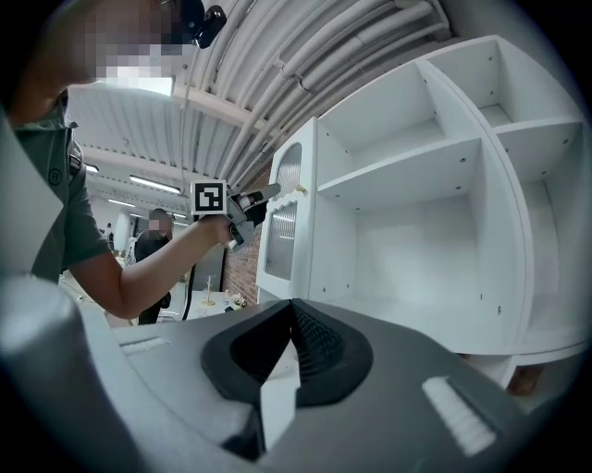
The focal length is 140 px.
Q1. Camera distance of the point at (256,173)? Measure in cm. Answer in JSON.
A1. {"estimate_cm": 193.9}

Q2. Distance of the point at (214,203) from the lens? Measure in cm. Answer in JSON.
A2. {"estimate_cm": 23.1}

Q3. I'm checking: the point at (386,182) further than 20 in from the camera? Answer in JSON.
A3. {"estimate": false}

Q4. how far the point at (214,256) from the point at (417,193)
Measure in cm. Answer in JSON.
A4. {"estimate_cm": 288.5}

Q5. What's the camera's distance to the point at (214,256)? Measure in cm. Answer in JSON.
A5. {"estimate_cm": 242.3}

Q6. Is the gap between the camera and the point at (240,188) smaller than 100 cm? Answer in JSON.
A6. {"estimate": false}

